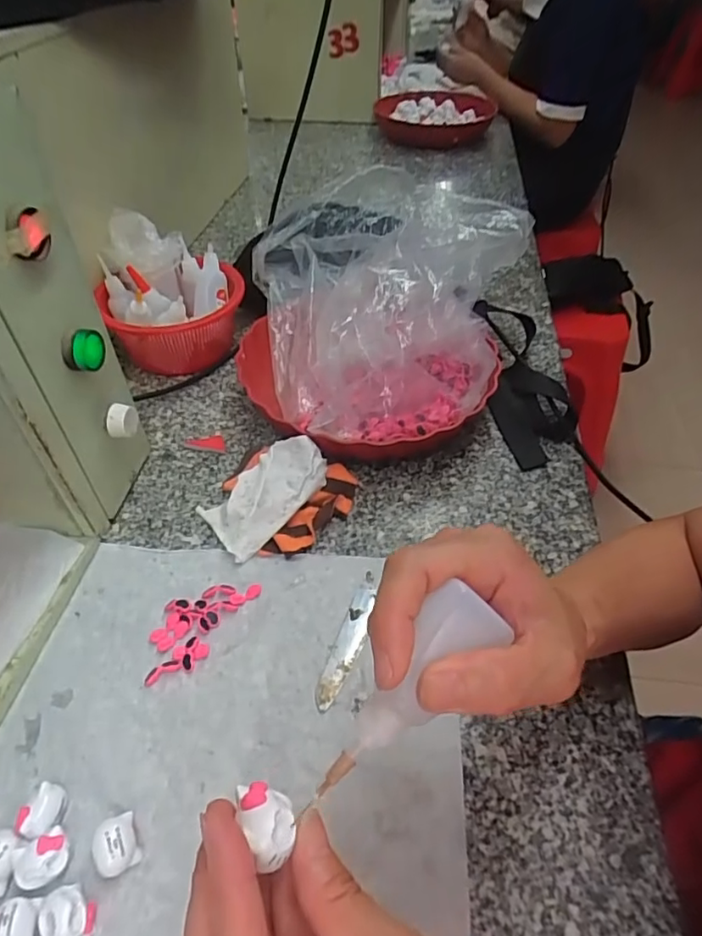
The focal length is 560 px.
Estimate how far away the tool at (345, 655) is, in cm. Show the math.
Edges: (373, 586), (319, 712)
Real size across the view ≈ 9.4 cm
Size in the image = √((373 − 319)² + (712 − 586)²) = 137 px
Distance = focal length × real size ÷ size in the image = 560 × 9.4 ÷ 137 = 38.4 cm
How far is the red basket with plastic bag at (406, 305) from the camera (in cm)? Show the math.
Edges: (386, 165), (386, 446)
Real size across the view ≈ 28.6 cm
Size in the image = 446 − 165 = 281 px
Distance = focal length × real size ÷ size in the image = 560 × 28.6 ÷ 281 = 57.0 cm
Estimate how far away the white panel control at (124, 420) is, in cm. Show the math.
Edges: (121, 403), (121, 438)
Real size across the view ≈ 2.7 cm
Size in the image = 438 − 403 = 35 px
Distance = focal length × real size ÷ size in the image = 560 × 2.7 ÷ 35 = 43.2 cm
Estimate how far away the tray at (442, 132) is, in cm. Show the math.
Edges: (373, 114), (496, 114)
Real size across the view ≈ 24.5 cm
Size in the image = 496 − 373 = 123 px
Distance = focal length × real size ÷ size in the image = 560 × 24.5 ÷ 123 = 111.5 cm
